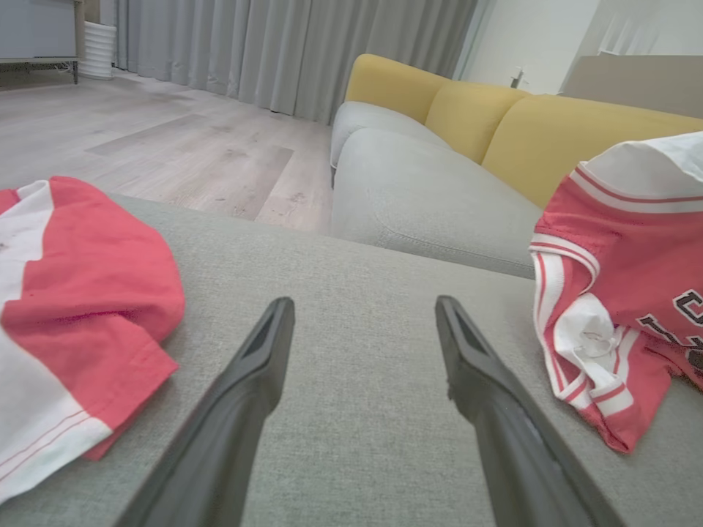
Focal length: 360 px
<question>Who's closer to the camera, the point at (425,78) or the point at (43,197)? Answer in JSON.</question>
<answer>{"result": "point at (43,197)"}</answer>
<question>camera-to-point at (114,148) minus camera-to-point at (322,449) in cm? Answer in JSON.</question>
<answer>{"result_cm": 132}</answer>
<question>please estimate depth for the point at (318,217)
(Unit: cm) Answer in JSON.</question>
<answer>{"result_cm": 141}</answer>
<question>Need depth of the point at (266,55) from the camera. (Unit: cm) Answer in JSON.</question>
<answer>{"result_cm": 317}</answer>
<question>what depth is the point at (9,166) at
(Unit: cm) Answer in JSON.</question>
<answer>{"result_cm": 114}</answer>
<question>Estimate the real-world distance between the point at (114,148) and the point at (9,166). (Unit: cm) Answer in JSON.</question>
<answer>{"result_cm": 40}</answer>
<question>So how far is the point at (322,449) from the point at (318,217) in cm? Answer in JSON.</question>
<answer>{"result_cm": 128}</answer>
